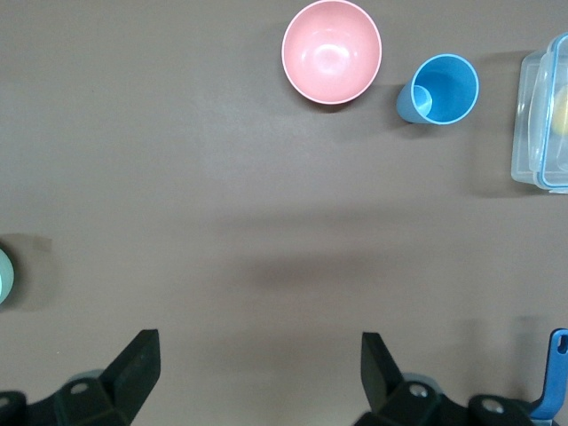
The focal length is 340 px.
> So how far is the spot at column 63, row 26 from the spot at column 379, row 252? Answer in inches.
23.4 inches.
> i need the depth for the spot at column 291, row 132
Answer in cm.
52.9 centimeters.
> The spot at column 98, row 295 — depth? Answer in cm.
57.1 centimeters.
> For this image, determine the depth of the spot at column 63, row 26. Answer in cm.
50.8 centimeters.
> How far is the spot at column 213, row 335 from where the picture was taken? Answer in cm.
58.0 centimeters.
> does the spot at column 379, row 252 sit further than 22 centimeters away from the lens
Yes.
